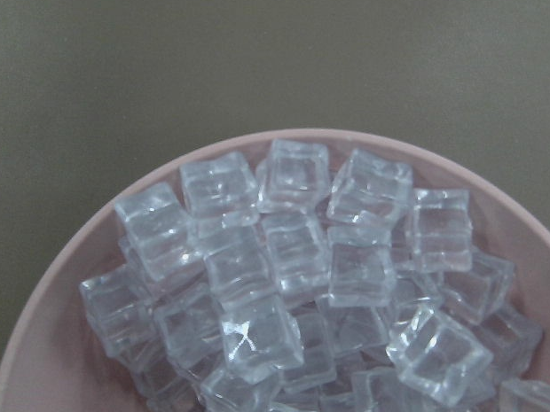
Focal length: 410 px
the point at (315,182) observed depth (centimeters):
15.0
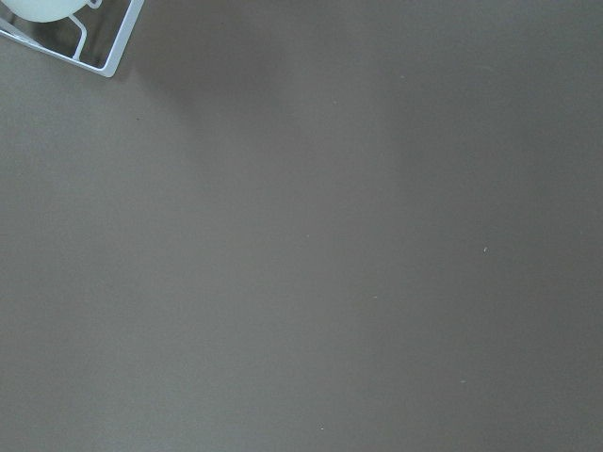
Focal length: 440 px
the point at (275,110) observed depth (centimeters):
34.0
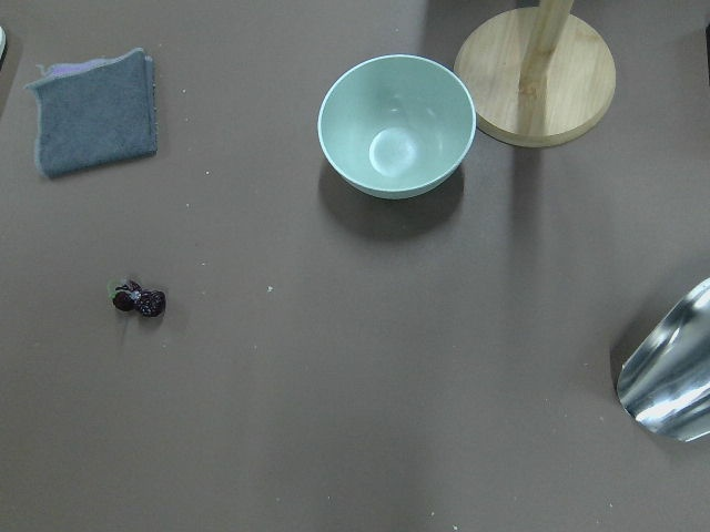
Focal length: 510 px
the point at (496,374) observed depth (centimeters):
42.3
